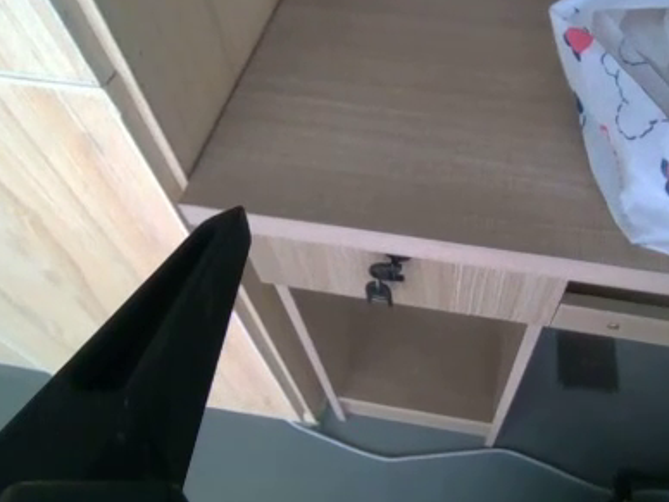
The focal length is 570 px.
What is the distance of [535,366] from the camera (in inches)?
42.81

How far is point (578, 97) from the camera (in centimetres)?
42.7

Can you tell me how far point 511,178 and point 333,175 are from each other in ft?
0.478

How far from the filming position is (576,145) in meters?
0.461

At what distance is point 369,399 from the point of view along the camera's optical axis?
975mm

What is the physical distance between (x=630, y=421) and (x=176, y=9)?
3.325 ft

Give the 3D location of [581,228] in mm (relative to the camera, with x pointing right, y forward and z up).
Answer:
(191, 416, 17)

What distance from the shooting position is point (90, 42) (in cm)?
36.9

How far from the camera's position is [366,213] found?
0.444 metres

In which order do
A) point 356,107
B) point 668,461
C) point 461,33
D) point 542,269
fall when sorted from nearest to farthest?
1. point 542,269
2. point 356,107
3. point 461,33
4. point 668,461

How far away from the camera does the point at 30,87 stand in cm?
40.5

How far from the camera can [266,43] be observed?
0.571 meters

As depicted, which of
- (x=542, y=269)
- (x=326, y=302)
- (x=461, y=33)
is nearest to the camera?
(x=542, y=269)

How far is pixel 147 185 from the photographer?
1.552 feet

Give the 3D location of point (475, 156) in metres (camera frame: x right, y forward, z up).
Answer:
(0.119, 0.466, 0.079)

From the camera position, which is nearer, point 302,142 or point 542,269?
point 542,269

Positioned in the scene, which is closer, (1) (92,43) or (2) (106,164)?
(1) (92,43)

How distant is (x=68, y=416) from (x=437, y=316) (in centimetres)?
97.7

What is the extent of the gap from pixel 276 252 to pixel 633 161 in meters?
0.312

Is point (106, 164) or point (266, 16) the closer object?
point (106, 164)

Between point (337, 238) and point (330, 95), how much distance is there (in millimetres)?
151

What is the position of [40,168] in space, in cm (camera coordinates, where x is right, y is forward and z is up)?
(-23.2, 49.0, 6.6)

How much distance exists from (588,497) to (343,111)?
2.741 feet
